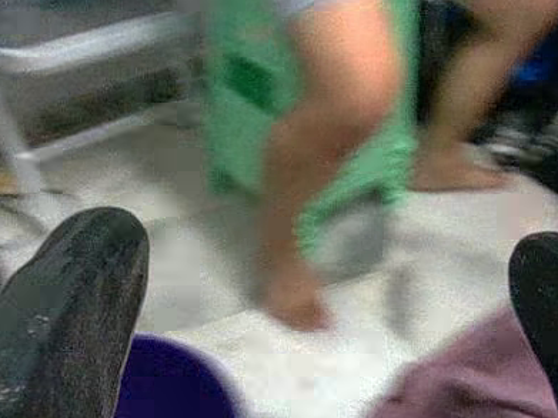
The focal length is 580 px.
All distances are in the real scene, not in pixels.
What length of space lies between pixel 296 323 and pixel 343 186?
0.27 metres

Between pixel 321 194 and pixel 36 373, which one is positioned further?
pixel 321 194

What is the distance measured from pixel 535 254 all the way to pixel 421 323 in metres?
0.97

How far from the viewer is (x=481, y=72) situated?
1.04 m

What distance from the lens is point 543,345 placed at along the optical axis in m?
0.09

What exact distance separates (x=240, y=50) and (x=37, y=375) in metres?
1.02

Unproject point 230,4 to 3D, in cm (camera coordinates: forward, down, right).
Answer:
(99.8, -34.8, -8.3)

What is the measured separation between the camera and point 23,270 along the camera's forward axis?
7.6 cm

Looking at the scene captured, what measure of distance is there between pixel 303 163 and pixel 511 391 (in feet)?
1.43

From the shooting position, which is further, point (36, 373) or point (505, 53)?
point (505, 53)

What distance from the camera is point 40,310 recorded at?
66 mm

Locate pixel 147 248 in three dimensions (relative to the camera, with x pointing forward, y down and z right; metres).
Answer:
(0.101, 0.007, -0.023)

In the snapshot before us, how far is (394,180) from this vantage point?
1186mm

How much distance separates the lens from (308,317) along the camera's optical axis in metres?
1.02

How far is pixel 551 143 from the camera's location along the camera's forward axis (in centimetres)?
124.1

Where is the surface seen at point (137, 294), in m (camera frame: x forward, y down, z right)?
(0.097, 0.014, -0.024)

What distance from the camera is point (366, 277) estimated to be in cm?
110.8

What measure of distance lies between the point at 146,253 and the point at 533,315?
2.60 inches

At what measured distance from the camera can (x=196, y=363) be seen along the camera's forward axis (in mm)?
618
